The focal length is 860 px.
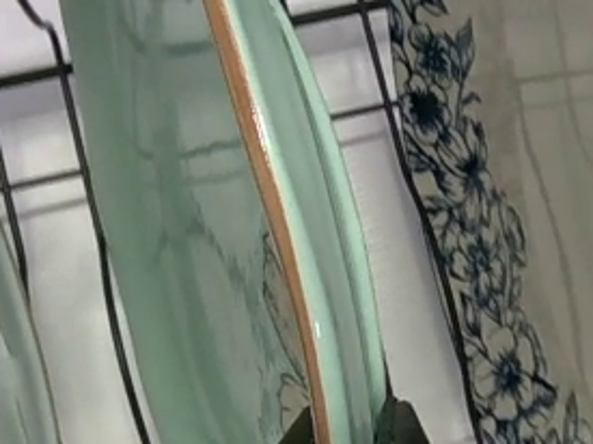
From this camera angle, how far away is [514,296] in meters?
0.257

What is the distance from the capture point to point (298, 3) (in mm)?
321

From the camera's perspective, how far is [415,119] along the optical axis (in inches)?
11.43

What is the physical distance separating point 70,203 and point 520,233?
0.154 meters

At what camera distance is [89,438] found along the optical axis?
0.284 metres

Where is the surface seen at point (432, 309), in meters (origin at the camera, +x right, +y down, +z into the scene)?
(0.048, 0.031, 0.297)

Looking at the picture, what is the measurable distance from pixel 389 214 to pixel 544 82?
0.369 feet

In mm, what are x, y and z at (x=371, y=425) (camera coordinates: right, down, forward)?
(11, 30, 121)

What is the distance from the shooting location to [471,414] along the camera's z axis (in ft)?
0.937

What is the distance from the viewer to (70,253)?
298 mm

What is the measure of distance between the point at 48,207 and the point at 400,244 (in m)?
0.121

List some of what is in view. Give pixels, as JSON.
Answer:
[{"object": "pale mint plate", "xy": [203, 199]}]

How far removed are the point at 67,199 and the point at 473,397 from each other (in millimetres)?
153

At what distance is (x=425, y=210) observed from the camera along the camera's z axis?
29.5 centimetres

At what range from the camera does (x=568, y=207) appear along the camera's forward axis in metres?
0.196
